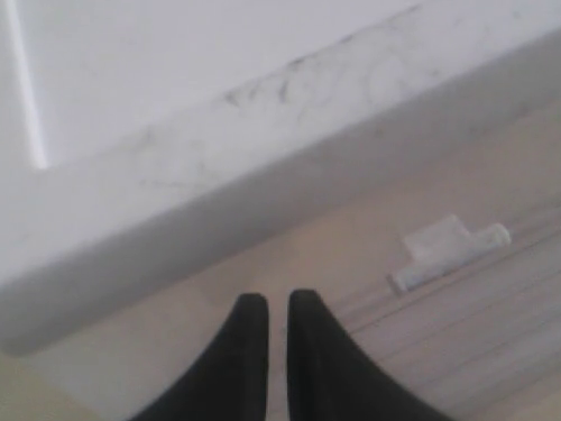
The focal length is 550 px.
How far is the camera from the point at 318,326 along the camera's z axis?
0.100m

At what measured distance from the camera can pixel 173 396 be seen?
0.238 feet

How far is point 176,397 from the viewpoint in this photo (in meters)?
0.075

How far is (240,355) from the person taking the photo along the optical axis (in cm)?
8.9

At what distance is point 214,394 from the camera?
0.076 metres

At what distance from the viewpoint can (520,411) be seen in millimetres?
283
